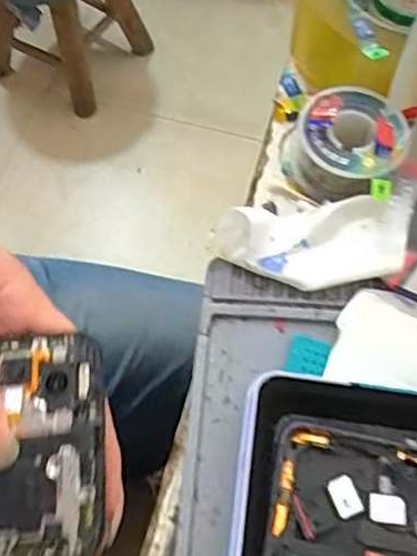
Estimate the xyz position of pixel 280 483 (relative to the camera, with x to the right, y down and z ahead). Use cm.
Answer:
(2.6, 7.5, 23.7)

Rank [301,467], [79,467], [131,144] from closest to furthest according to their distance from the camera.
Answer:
1. [79,467]
2. [301,467]
3. [131,144]

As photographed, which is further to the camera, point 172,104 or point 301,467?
point 172,104

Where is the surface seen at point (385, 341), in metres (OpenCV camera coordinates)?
(0.076, 0.027, 0.273)

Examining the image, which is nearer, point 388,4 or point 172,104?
point 388,4

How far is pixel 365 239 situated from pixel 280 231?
4.0 cm

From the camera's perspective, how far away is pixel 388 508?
0.24m

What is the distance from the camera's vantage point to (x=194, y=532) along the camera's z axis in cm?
25.2

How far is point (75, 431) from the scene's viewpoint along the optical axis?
8.08 inches

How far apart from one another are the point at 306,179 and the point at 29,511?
202mm

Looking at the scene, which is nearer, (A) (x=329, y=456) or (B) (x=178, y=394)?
(A) (x=329, y=456)

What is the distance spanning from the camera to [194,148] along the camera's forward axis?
1.18 metres

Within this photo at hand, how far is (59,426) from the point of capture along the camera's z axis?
20.6 centimetres

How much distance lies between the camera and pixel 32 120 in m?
1.29

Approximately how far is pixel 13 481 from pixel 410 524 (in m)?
0.14

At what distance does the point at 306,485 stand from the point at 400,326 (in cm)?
8.0

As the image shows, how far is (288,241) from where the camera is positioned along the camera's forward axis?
299mm

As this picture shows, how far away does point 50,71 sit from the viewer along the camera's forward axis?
48.36 inches

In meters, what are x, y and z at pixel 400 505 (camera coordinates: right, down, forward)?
(0.072, 0.084, 0.239)

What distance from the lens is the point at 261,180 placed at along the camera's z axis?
1.062ft

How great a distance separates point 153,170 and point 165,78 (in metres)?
0.26

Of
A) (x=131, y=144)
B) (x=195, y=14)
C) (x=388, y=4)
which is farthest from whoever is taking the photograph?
(x=195, y=14)

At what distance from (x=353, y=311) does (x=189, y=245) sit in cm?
94.9
